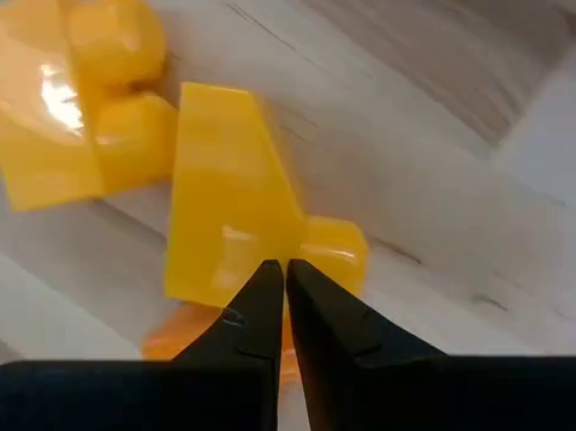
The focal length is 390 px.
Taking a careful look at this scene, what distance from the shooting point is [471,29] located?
0.378 ft

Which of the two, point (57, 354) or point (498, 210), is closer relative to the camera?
point (498, 210)

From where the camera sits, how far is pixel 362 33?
0.121m

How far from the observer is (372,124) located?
0.413 ft

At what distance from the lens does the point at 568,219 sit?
122 millimetres

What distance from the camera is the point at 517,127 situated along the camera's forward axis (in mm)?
119

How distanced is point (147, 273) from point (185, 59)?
8.3 centimetres

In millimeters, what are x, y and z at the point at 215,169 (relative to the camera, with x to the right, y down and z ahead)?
(-21, -13, 109)

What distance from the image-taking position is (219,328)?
0.066 m

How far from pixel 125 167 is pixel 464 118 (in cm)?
10.4

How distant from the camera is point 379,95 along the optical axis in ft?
0.406

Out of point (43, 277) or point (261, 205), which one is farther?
point (43, 277)

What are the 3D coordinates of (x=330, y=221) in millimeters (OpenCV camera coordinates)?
(12, 2, 118)

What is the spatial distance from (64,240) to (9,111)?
62 millimetres

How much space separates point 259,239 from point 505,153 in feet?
0.255

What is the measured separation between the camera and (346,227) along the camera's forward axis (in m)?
0.117

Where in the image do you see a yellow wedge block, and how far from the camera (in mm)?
(233,269), 113 mm
